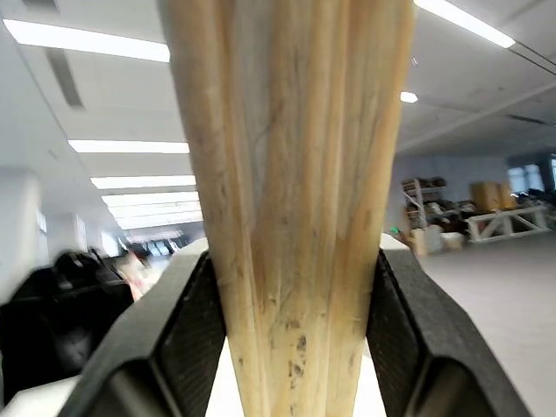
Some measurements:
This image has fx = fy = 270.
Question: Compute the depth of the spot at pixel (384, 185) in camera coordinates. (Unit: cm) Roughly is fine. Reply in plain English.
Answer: Depth: 6 centimetres.

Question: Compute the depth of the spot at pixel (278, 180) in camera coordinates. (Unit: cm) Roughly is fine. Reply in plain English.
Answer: Approximately 6 centimetres.

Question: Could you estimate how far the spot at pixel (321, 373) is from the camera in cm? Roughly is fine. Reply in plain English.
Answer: About 8 centimetres from the camera.

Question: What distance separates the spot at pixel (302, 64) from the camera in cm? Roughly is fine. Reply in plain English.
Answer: Estimated at 6 centimetres.

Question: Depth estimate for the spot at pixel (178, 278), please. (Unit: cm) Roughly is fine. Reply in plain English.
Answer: Roughly 7 centimetres from the viewpoint.

